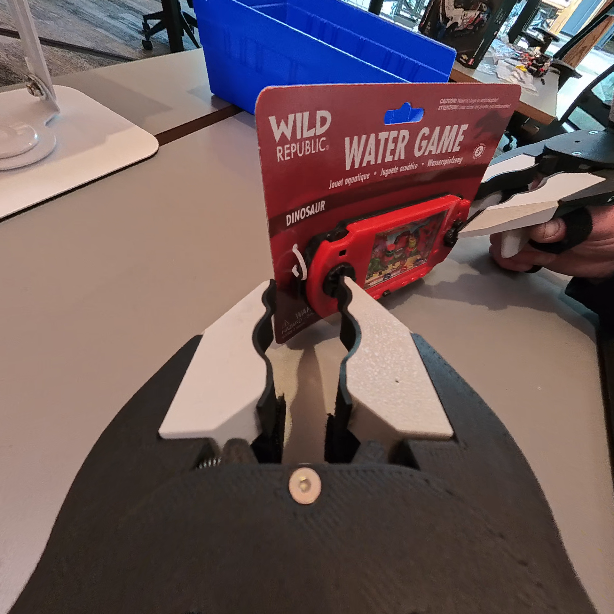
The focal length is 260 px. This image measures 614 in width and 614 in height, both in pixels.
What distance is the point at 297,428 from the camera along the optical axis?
0.549ft

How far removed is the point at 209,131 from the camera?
0.320 metres

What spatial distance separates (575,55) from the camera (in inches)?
94.38

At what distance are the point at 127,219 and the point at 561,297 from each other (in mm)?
454

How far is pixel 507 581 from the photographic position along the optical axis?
0.039 meters

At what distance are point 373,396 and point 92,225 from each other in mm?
261

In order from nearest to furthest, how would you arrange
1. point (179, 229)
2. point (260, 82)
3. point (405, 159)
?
point (405, 159), point (179, 229), point (260, 82)

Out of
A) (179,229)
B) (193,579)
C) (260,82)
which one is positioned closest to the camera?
(193,579)

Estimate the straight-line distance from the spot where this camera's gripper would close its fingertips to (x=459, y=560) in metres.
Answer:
0.126

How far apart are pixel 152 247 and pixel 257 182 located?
5.39 inches

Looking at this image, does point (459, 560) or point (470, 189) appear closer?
point (459, 560)

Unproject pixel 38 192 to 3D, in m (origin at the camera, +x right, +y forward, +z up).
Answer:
(-0.224, 0.215, 0.095)

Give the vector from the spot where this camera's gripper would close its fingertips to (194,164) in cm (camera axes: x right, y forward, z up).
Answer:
(-12.3, 13.1, 14.1)

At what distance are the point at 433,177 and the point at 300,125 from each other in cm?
10.9

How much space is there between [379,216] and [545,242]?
6.95 inches

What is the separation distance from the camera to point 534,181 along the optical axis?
238mm

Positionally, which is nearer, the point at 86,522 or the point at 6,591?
the point at 86,522

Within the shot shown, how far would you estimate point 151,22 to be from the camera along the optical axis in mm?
2364

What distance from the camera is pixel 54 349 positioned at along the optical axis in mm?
162

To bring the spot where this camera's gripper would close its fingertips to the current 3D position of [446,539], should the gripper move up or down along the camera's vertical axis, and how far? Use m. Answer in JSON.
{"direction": "down", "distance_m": 0.054}

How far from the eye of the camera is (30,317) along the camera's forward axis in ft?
0.552

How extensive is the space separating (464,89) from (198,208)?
0.725ft

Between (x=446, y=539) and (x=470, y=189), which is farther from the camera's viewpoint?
(x=470, y=189)

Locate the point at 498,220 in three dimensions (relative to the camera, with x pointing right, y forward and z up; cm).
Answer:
(14.4, 19.3, 6.5)

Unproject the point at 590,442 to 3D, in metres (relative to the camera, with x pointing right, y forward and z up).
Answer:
(0.225, 0.205, -0.108)

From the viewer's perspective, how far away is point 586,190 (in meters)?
0.183

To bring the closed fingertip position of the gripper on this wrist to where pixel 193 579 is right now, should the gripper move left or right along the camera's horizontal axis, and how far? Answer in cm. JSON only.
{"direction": "left", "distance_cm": 1.7}
